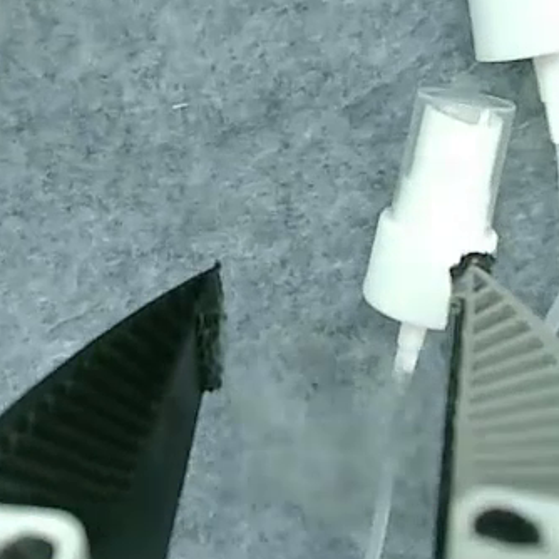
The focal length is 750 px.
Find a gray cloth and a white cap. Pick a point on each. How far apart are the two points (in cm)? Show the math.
Gray cloth: at (61, 44), depth ≈ 15.1 cm
White cap: at (435, 223), depth ≈ 13.6 cm
Difference in the image plane ≈ 7.9 cm
Depth difference = 15.1 − 13.6 = 1.5 cm
Distance = √(difference in the image plane² + depth difference²) = √(7.9² + 1.5²) = 8.0 cm
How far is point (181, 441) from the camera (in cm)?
11.2
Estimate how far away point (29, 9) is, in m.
0.15
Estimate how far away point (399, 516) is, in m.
0.18
